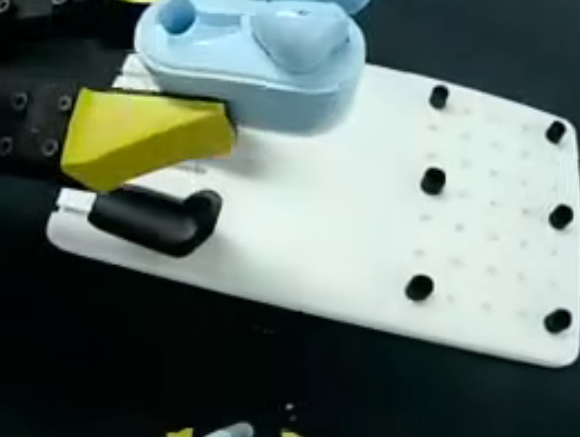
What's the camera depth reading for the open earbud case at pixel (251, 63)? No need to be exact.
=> 9 cm.
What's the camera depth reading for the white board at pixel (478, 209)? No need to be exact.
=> 24 cm.
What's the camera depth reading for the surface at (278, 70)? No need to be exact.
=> 9 cm.
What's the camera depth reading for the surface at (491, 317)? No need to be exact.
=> 22 cm.
